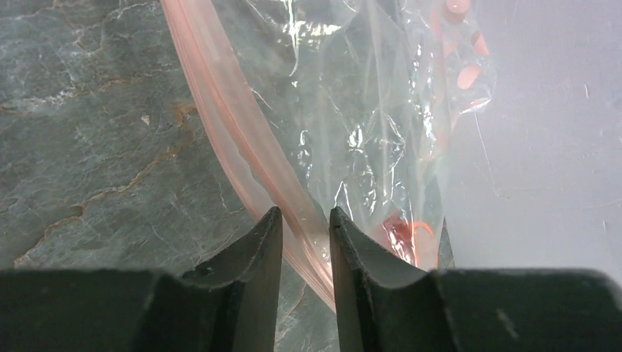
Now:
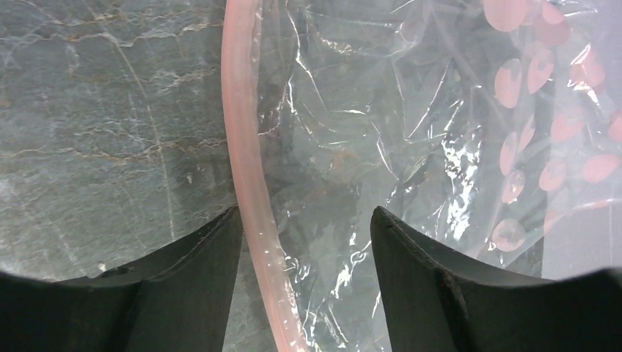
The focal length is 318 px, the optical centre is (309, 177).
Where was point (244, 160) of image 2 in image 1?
moved
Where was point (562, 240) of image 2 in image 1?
[449, 162]
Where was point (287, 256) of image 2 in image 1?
moved
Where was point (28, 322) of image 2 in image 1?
on the gripper
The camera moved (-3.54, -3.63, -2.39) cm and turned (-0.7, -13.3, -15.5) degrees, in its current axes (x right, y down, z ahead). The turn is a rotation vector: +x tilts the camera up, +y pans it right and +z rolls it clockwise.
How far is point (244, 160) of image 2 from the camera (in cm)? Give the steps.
Match in image 1: it moved, so can't triangulate
Depth by eye: about 17.6 cm
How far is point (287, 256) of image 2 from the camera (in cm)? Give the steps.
Match in image 1: it moved, so can't triangulate
Depth by eye: about 19.3 cm
